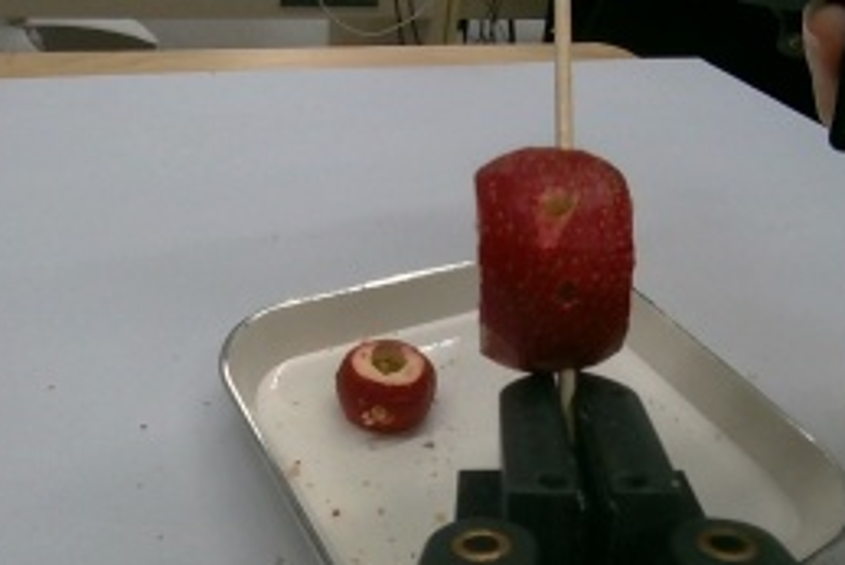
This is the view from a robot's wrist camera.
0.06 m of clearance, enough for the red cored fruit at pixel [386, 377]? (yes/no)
Yes
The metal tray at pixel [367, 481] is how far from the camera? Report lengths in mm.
Around 197 mm
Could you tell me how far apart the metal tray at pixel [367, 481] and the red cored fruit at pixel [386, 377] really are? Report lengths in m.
Around 0.030 m
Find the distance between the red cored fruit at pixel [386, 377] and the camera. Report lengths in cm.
Around 20.4 cm
